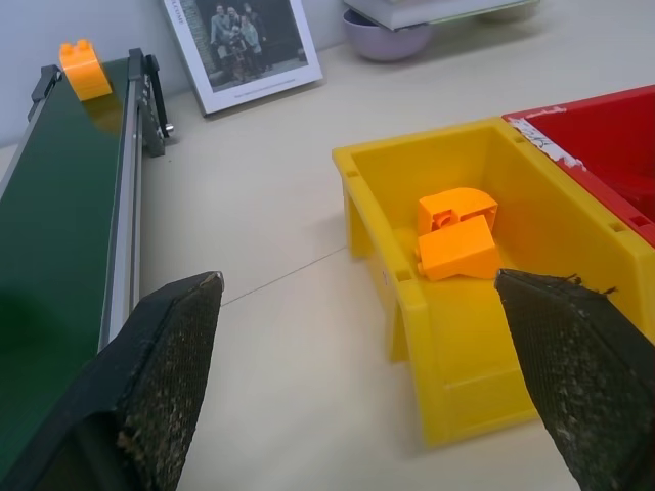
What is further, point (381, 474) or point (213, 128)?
point (213, 128)

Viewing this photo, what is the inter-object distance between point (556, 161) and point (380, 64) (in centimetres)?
38.6

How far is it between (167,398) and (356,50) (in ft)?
1.907

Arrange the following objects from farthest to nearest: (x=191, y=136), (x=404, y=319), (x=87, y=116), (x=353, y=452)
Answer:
(x=191, y=136) → (x=87, y=116) → (x=353, y=452) → (x=404, y=319)

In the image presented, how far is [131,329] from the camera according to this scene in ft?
0.229

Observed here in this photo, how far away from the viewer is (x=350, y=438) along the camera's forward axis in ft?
0.691

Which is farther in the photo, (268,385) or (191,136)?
(191,136)

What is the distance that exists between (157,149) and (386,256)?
340 mm

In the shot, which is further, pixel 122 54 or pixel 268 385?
pixel 122 54

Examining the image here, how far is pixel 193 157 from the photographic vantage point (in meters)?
0.436

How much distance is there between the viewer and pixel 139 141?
35.5 centimetres

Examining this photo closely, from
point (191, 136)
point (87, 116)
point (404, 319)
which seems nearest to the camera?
point (404, 319)

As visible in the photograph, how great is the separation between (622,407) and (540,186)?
0.196m

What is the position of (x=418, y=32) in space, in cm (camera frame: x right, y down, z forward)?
(11.5, -27.1, 50.5)

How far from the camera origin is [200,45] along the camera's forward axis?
1.516ft

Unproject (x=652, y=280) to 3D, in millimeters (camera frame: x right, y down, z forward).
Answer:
(145, 15, 177)

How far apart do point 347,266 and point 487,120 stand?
140 millimetres

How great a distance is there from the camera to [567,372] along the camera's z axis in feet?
0.242

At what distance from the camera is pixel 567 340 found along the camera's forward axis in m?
0.073

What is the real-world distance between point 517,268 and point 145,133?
0.379 meters

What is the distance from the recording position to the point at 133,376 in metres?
0.059

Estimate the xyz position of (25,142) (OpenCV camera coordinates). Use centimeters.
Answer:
(-26.8, -9.3, 35.4)

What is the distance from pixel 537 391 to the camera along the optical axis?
0.085 metres
